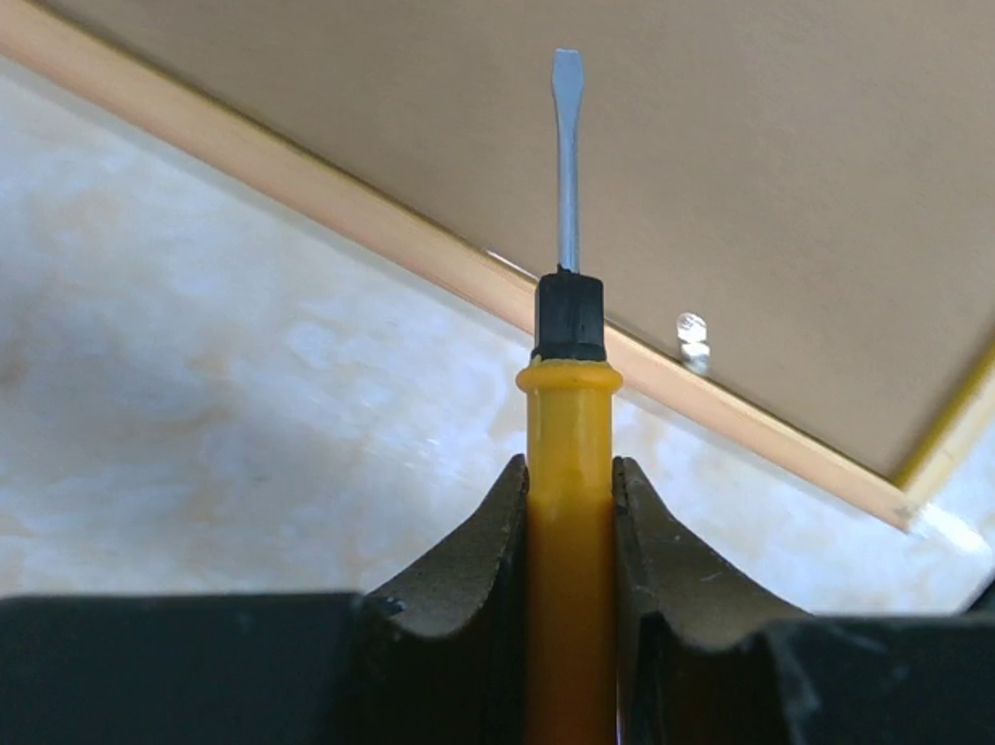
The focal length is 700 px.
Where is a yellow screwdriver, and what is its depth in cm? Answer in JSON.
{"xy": [569, 395], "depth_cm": 12.4}
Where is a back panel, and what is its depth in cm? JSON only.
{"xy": [784, 145], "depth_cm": 23.5}
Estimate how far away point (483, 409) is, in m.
0.255
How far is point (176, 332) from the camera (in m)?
0.225
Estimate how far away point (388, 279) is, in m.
0.232
